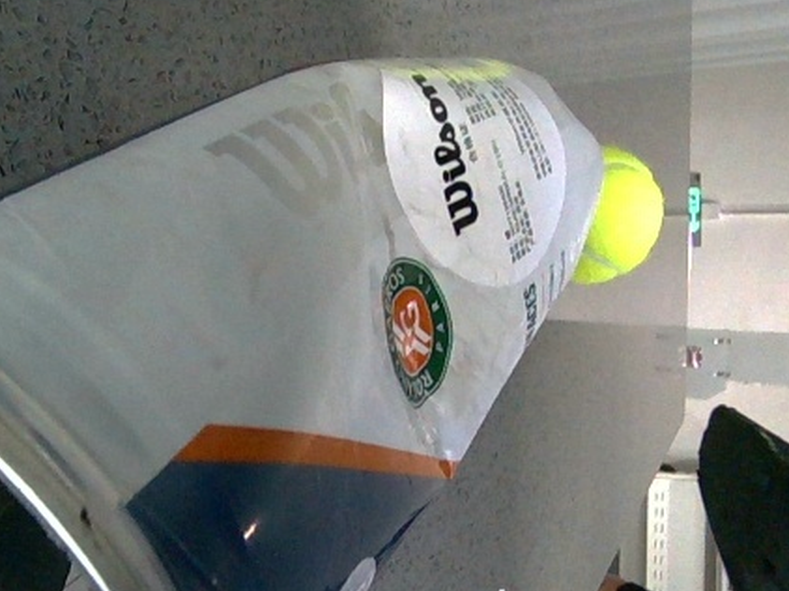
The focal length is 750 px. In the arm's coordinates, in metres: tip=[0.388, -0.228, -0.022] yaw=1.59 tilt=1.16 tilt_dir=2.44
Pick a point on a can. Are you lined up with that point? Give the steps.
Can: at (230, 343)
Spot straight below the gripper: (348, 437)
Gap right in the picture ≈ -0.022 m
Gap up in the picture ≈ 0.010 m
Picture right, in the arm's axes = (cos(yaw), sin(yaw)) = (cos(1.59), sin(1.59)) = (-0.019, 1.000)
Picture up, in the arm's axes = (-sin(yaw), cos(yaw)) = (-1.000, -0.019)
Move = gap right * picture right + gap up * picture up = -0.022 * (-0.019, 1.000) + 0.010 * (-1.000, -0.019) = (-0.010, -0.022) m
Target = tip + move = (0.388, -0.228) + (-0.010, -0.022) = (0.378, -0.250) m
Length of the move = sqrt((-0.010)^2 + (-0.022)^2) = 0.024 m
Lined up (within 0.02 m)? 0.024 >= 0.02, so no
